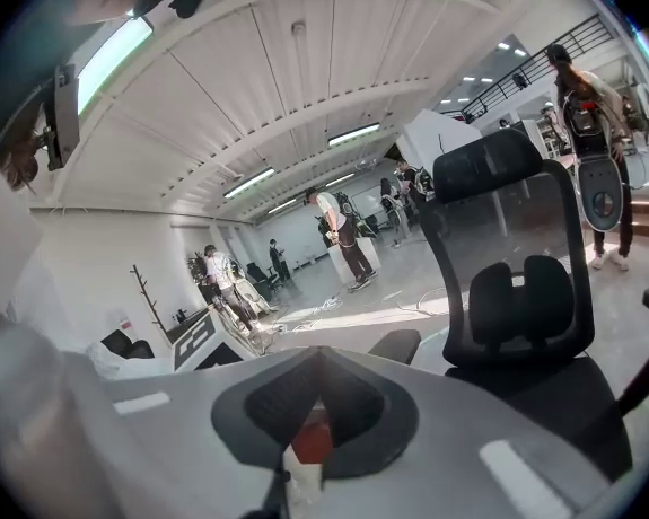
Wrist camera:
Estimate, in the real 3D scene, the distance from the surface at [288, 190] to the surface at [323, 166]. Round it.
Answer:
4 ft
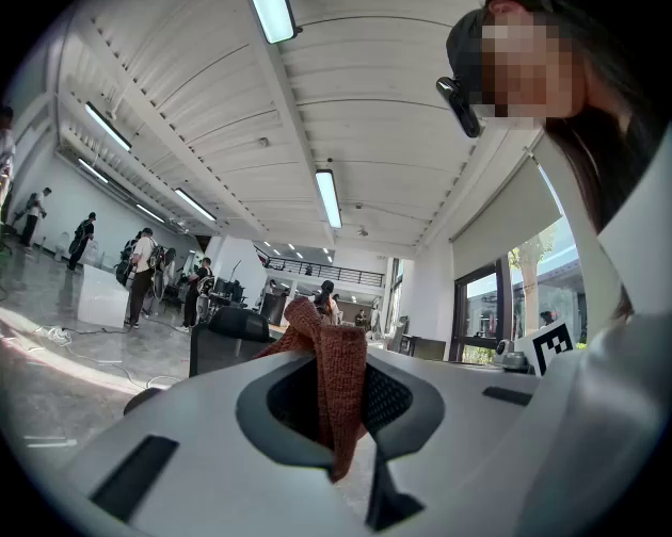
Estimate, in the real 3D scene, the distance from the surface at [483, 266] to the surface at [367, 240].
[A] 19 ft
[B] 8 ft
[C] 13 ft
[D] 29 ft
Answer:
B
